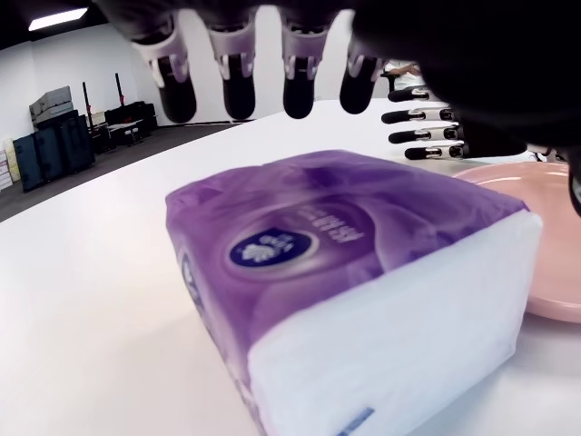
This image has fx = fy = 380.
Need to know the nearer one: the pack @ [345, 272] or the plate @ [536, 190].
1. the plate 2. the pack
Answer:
2. the pack
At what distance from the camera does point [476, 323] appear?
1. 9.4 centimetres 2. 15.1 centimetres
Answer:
1. 9.4 centimetres
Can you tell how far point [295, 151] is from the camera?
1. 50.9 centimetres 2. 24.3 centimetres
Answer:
1. 50.9 centimetres
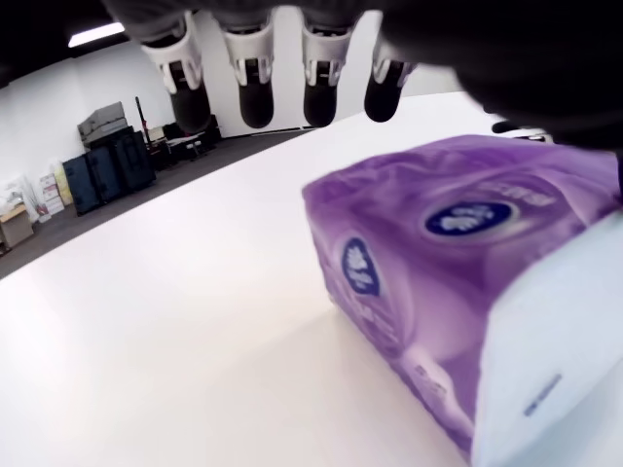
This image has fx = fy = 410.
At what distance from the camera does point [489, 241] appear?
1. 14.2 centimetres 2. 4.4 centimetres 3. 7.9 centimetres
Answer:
3. 7.9 centimetres
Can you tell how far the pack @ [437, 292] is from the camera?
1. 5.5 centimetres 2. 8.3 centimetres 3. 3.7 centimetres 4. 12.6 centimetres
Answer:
2. 8.3 centimetres
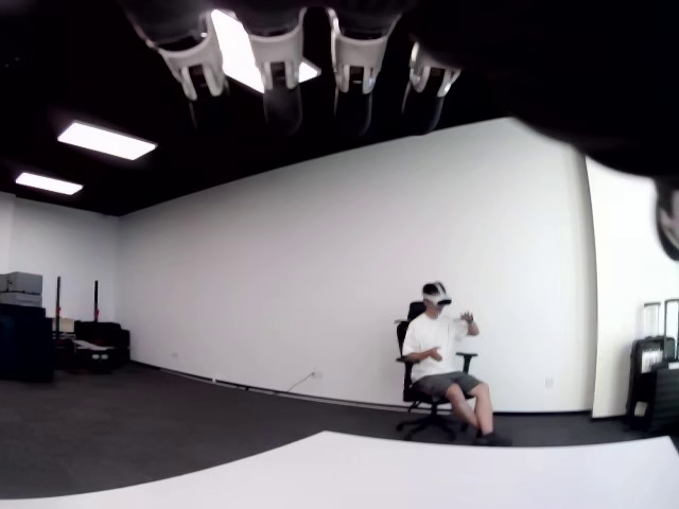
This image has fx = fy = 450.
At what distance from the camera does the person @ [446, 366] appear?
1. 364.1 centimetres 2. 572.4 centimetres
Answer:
1. 364.1 centimetres
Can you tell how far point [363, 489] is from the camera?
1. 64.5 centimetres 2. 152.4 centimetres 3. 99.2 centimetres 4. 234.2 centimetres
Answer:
1. 64.5 centimetres
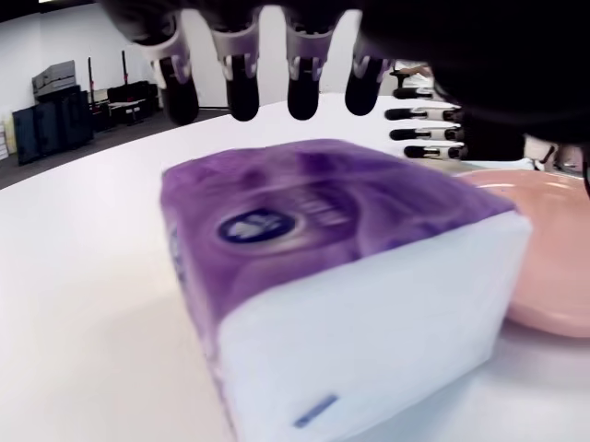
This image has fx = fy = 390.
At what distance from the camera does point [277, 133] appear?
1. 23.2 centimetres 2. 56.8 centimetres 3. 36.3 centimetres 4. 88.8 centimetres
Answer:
2. 56.8 centimetres
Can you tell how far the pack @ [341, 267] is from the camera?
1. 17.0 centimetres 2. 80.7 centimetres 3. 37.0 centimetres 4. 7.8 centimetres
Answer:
4. 7.8 centimetres
